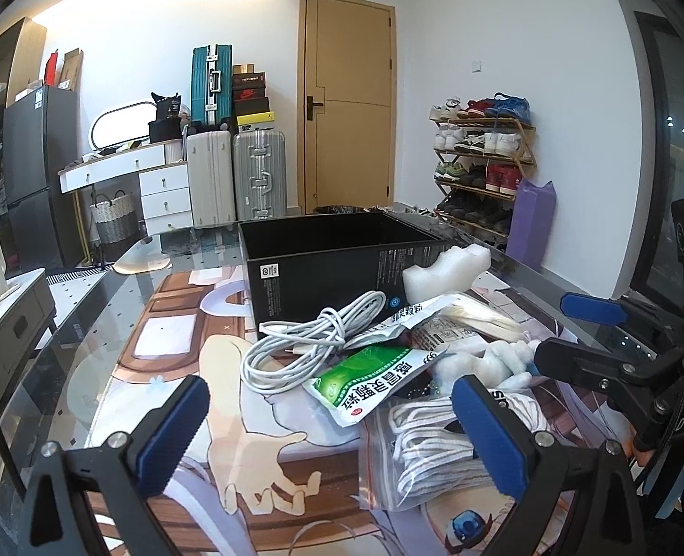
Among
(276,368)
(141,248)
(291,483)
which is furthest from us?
(141,248)

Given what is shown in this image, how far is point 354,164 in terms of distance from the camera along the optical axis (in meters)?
2.519

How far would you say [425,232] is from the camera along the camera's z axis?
27.9 centimetres

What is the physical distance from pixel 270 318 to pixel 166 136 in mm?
1933

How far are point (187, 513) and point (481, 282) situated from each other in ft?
1.259

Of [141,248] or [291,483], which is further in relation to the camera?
[141,248]

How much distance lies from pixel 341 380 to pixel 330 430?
1.24 inches

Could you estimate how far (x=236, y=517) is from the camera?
9.7 centimetres

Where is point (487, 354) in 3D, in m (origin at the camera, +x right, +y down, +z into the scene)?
(0.102, 0.052, 0.179)

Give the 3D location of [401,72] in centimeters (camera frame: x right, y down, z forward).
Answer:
(57.2, -194.8, 219.5)

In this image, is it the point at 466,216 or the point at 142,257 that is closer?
the point at 142,257

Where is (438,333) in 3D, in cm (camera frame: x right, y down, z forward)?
(7.2, 4.1, 20.6)

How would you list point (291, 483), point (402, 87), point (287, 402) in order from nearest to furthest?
point (291, 483)
point (287, 402)
point (402, 87)

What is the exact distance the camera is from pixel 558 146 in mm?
1110

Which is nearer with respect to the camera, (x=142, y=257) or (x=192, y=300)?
(x=192, y=300)

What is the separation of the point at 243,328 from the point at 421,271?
0.163 metres

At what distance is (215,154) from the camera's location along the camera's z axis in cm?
161.0

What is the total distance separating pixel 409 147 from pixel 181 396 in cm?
272.4

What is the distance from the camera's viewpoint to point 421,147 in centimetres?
226.6

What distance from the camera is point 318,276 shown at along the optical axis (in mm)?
214

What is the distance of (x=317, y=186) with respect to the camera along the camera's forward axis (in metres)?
2.475

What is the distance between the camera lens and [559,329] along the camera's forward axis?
249 millimetres

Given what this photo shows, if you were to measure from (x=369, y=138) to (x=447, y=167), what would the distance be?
1.015 meters
